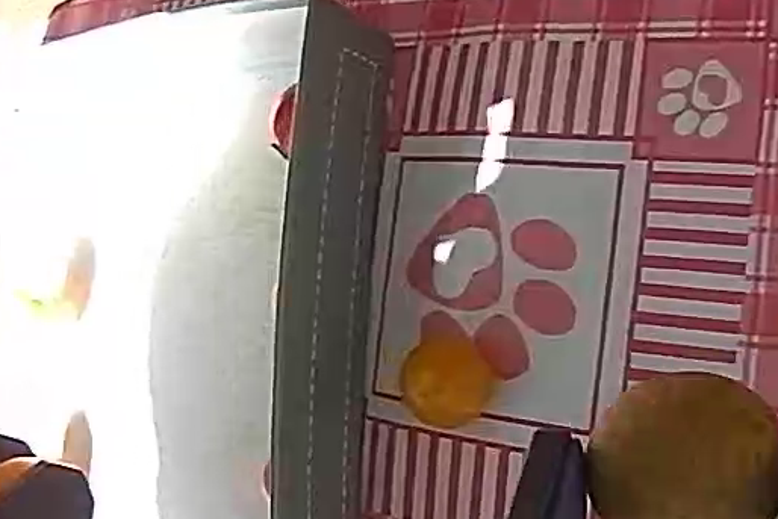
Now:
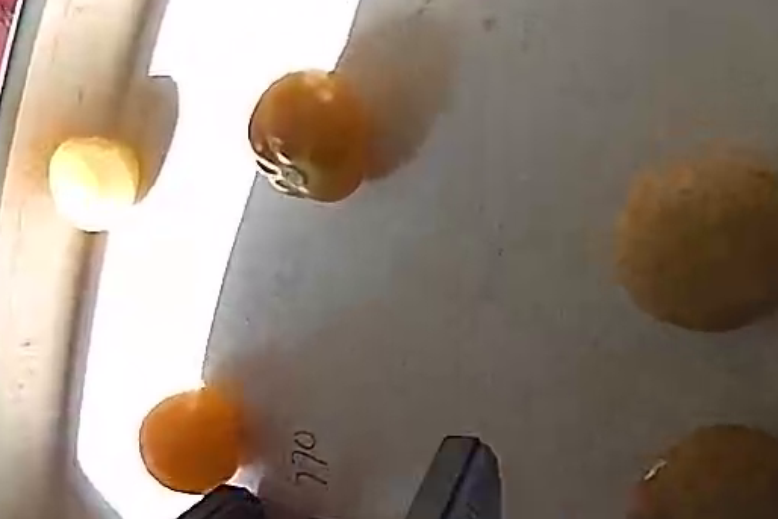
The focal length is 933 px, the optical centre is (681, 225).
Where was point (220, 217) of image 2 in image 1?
out of view
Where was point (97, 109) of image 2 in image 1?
out of view
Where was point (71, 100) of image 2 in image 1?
out of view
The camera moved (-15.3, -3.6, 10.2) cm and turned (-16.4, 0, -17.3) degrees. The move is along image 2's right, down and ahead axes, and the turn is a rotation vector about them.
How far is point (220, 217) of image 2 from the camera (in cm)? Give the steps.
Same point in image 1: out of view, so can't triangulate
Estimated depth ~ 17.5 cm
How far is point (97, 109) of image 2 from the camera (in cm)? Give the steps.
Same point in image 1: out of view, so can't triangulate
Estimated depth ~ 18.1 cm
